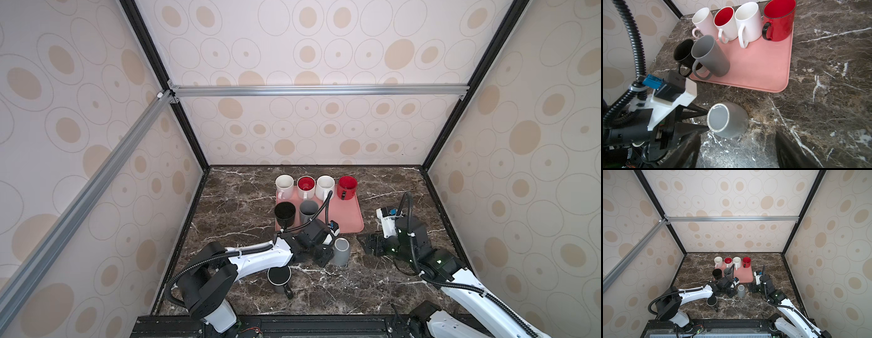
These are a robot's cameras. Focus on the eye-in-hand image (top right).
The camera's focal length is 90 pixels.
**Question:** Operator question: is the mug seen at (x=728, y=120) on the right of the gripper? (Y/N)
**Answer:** N

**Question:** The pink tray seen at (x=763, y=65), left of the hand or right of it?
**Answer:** Right

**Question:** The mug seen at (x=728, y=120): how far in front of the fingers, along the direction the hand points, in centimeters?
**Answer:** Roughly 7.0cm

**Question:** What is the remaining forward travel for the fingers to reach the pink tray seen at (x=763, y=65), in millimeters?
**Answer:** Roughly 238mm

